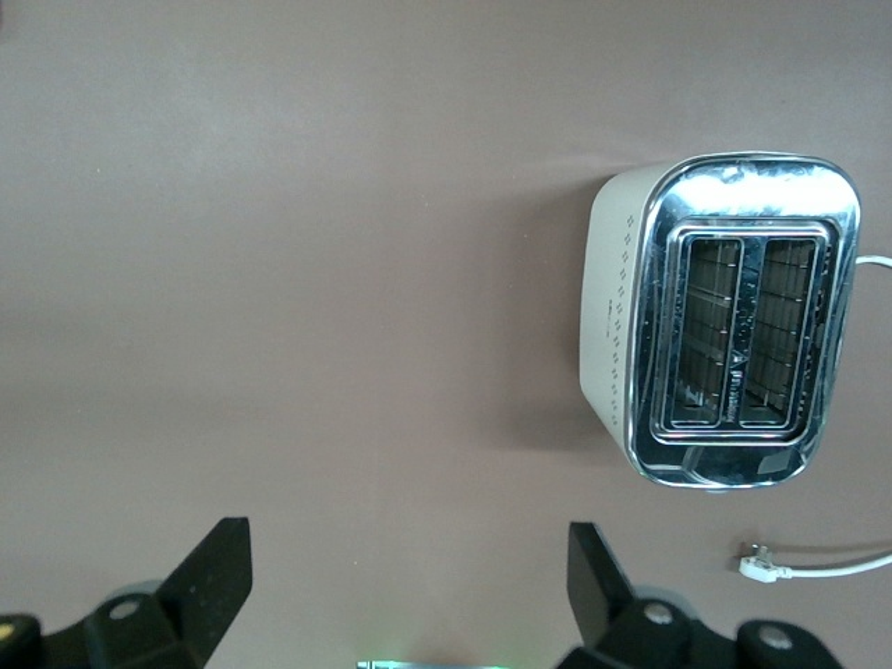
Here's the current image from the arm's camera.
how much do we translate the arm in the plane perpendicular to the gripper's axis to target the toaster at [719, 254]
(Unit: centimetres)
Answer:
21.1 centimetres to the right, then 9.3 centimetres up
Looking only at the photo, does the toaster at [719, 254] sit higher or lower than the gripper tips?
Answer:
Higher
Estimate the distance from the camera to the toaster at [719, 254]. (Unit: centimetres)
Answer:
Roughly 39.4 centimetres
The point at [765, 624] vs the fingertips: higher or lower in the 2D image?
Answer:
Lower
